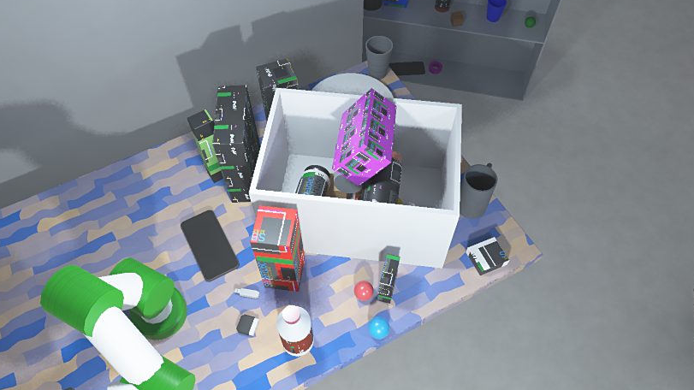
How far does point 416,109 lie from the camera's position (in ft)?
3.756

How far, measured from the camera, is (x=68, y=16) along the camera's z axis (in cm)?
111.6

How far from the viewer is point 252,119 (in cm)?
123.3

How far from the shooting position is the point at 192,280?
1.168 m

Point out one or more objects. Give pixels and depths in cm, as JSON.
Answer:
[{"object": "cup", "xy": [378, 61], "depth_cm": 139.8}, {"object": "box", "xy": [388, 278], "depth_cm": 107.4}, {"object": "mug", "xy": [474, 197], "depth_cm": 117.3}]

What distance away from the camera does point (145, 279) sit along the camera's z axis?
3.216 feet

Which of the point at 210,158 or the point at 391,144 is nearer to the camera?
the point at 391,144

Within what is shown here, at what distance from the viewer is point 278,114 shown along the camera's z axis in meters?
1.161

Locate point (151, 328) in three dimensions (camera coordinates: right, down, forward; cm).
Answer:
(-37.5, 25.8, 107.7)

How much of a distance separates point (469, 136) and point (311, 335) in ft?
4.604

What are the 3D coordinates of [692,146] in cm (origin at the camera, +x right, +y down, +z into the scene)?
(134.3, -18.8, 220.4)

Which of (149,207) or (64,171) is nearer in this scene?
(149,207)

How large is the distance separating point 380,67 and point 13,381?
1.051 m

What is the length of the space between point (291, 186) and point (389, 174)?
284 millimetres

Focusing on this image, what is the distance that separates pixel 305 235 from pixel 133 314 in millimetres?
370

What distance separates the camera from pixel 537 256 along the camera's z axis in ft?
3.919

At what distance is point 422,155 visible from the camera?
4.180 ft

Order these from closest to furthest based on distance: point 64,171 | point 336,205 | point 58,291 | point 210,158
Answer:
point 58,291
point 336,205
point 210,158
point 64,171
